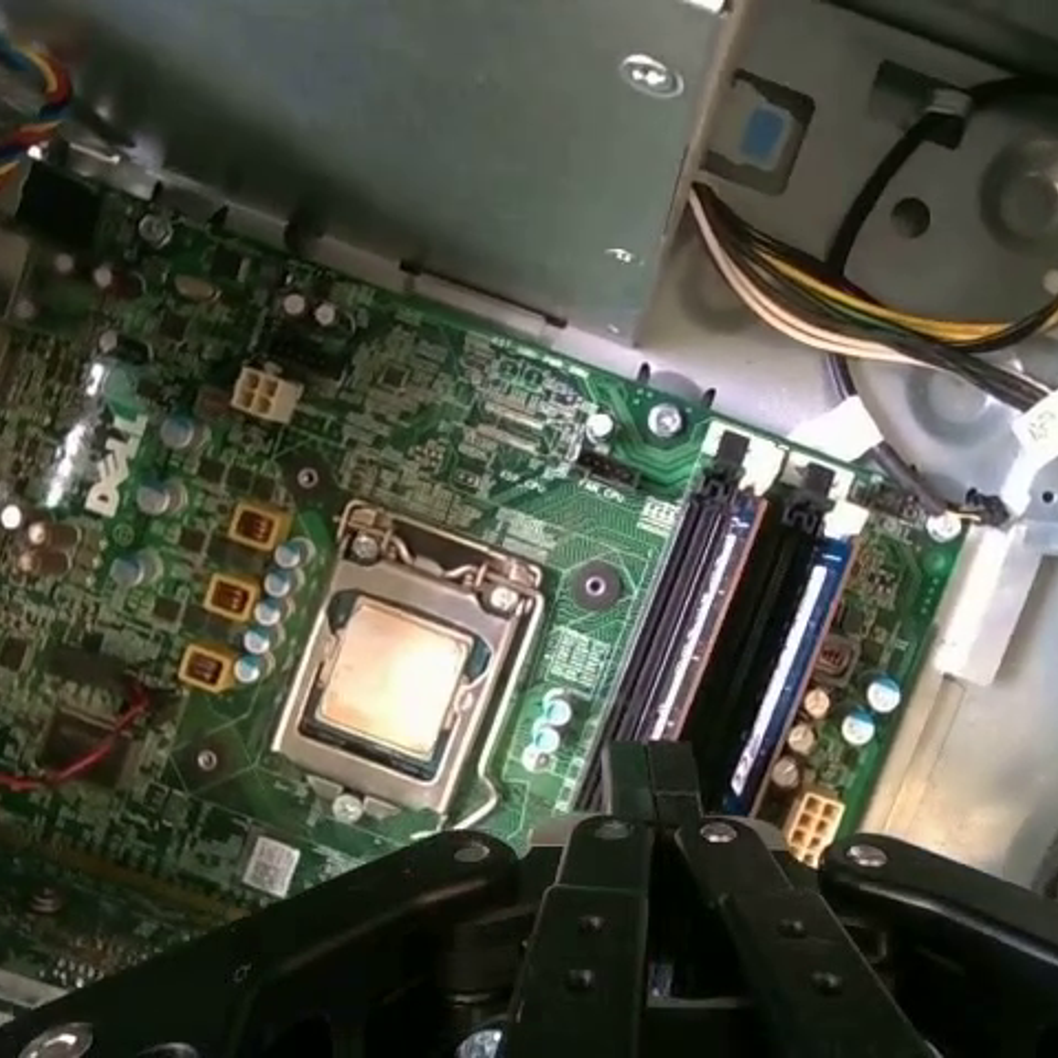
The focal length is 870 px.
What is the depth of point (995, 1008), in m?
0.094
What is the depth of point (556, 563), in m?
0.213
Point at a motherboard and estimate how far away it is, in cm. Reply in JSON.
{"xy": [336, 589], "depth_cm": 21.0}
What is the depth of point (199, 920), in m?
0.204
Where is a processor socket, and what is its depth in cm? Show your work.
Pixel: (428, 618)
Endpoints: (366, 795), (452, 535)
Apparent size = sqrt((452 - 366)^2 + (795 - 535)^2) = 274 px
Real size: about 6.7 cm
Distance from the camera = focal length * real size / apparent size = 870 * 6.7 / 274 = 21.3 cm
